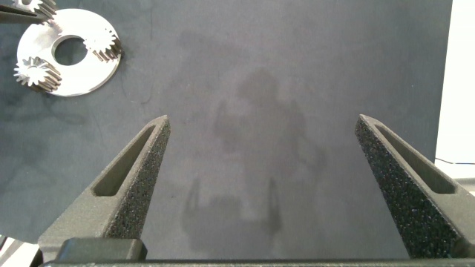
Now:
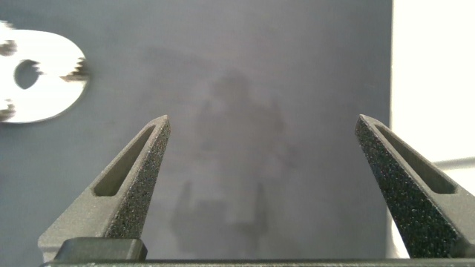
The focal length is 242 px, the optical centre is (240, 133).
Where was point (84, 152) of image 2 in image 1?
[111, 130]
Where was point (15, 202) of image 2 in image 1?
[43, 171]
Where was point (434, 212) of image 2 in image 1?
on the gripper
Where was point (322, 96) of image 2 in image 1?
[359, 96]
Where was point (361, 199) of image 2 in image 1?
hidden
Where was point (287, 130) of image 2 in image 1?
[317, 129]
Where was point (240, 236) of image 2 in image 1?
[257, 233]
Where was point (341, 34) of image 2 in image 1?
[386, 32]
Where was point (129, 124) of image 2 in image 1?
[156, 107]
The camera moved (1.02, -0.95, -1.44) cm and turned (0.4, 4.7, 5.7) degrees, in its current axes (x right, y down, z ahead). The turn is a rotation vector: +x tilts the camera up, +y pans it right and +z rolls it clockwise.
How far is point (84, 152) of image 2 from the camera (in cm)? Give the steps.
Same point in image 1: (111, 130)
Lens distortion: small
With the camera's turn undone = (111, 130) rotated by (-0.4, -4.7, -5.7) degrees = (85, 146)
Parallax in y = 146 − 152 = -6 px, too small to triangulate
Depth ≈ 32.9 cm
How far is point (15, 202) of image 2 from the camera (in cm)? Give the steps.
Same point in image 1: (43, 171)
Lens distortion: small
With the camera's turn undone = (43, 171) rotated by (-0.4, -4.7, -5.7) degrees = (13, 198)
Parallax in y = 198 − 202 = -4 px, too small to triangulate
Depth ≈ 30.4 cm
